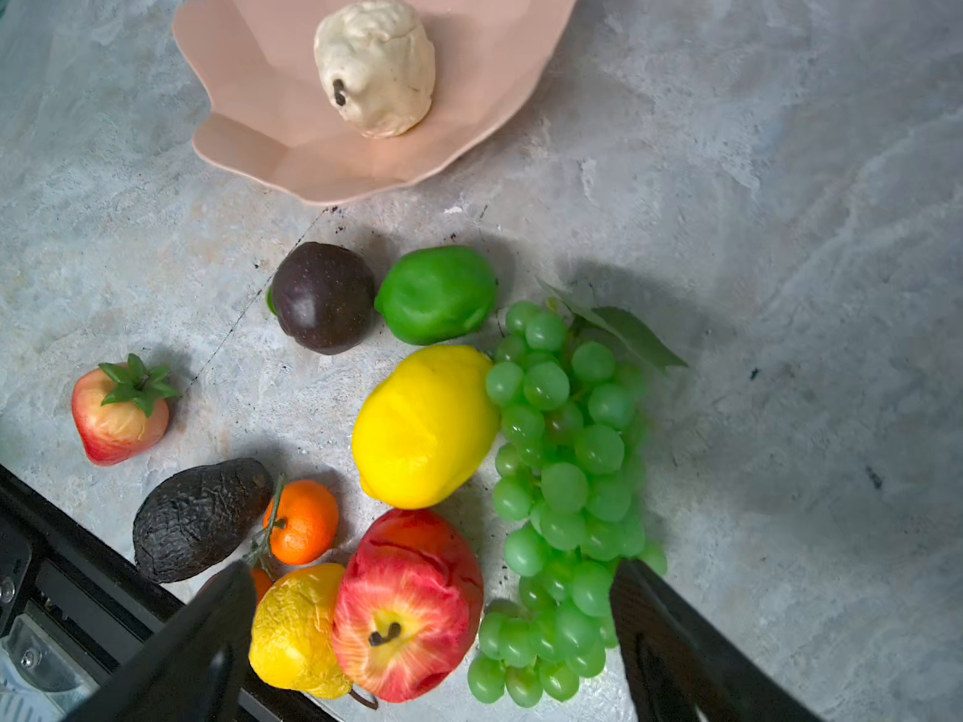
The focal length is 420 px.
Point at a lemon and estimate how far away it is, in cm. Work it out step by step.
Location: (424, 432)
Edges: (365, 492), (491, 362)
Size in pixels = √((491 - 365)² + (492 - 362)²) = 181 px
True size ≈ 8.5 cm
Distance from the camera = focal length · true size / size in pixels = 420 · 8.5 / 181 = 19.7 cm
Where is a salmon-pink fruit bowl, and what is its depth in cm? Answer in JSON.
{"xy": [276, 136], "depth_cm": 27.6}
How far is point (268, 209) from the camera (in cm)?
30.8
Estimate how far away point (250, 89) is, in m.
0.282
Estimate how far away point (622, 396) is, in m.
0.173
